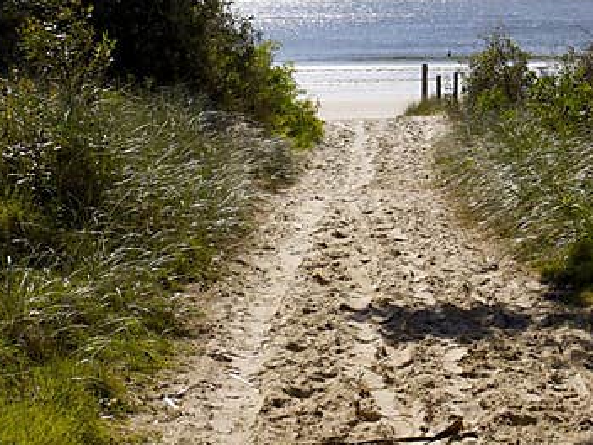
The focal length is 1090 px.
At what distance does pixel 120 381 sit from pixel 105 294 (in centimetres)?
138

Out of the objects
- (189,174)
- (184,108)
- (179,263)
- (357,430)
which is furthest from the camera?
(184,108)

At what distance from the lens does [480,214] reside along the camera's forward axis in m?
13.0

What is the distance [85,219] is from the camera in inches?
382

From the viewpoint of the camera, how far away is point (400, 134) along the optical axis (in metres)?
24.4

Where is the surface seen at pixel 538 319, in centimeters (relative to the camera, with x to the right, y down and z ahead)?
(192, 77, 866)

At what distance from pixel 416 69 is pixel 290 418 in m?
52.0

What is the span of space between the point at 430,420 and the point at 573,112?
27.4ft

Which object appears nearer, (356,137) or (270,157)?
(270,157)

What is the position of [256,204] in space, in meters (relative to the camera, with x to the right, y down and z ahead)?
(-0.49, -0.23, 13.99)

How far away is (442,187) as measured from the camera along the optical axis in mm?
15752

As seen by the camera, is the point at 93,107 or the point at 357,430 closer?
the point at 357,430

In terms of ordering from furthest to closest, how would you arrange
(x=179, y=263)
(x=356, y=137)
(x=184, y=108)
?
(x=356, y=137) → (x=184, y=108) → (x=179, y=263)

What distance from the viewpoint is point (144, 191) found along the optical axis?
417 inches

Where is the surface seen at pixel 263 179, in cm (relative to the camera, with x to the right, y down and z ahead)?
(-46, -62, 1566)

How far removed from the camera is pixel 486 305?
9.17 m

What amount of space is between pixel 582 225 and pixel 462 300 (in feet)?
5.96

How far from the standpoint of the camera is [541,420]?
649 cm

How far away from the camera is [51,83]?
454 inches

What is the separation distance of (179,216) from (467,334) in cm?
358

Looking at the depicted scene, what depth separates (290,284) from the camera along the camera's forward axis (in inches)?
399

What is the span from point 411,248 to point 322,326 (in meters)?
3.19

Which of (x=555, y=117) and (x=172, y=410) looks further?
(x=555, y=117)
